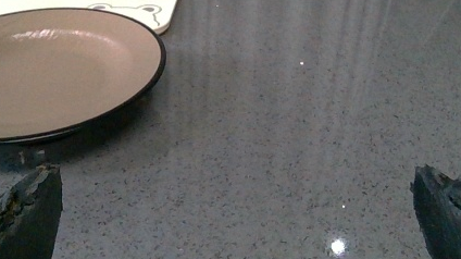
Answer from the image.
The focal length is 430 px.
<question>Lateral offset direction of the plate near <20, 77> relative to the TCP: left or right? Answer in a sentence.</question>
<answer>To grasp the plate near <20, 77>, the jaws have to slide left.</answer>
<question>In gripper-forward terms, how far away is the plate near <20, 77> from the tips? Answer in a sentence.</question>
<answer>Only counting the approach direction, the plate near <20, 77> is forward of the fingertip plane by 0.263 metres.</answer>
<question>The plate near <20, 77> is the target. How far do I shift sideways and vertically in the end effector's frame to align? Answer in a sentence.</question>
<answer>Aligning the claw with the plate near <20, 77> in the gripper frame takes 0.165 metres left and 0.124 metres down.</answer>
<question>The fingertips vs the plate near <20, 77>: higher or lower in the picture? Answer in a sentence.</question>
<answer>The fingertips are lower in the picture.</answer>
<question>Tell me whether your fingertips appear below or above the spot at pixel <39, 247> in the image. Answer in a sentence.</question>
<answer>In the image, the fingertips are above the spot at pixel <39, 247>.</answer>
